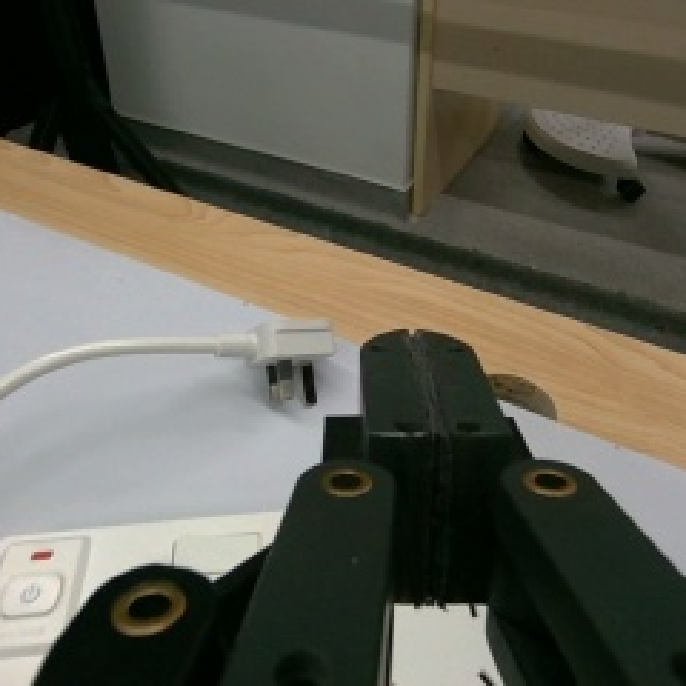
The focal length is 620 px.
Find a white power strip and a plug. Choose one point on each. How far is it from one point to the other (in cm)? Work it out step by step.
White power strip: at (50, 567), depth: about 20.5 cm
Plug: at (295, 341), depth: about 27.2 cm
Offset in the image plane: about 10.7 cm
Depth offset = 27.2 - 20.5 = 6.7 cm
Total distance = sqrt(offset in the image plane^2 + depth offset^2) = sqrt(10.7^2 + 6.7^2) = 12.6 cm
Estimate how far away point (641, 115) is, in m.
1.21
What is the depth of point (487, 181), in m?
1.72
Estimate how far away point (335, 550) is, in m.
0.06
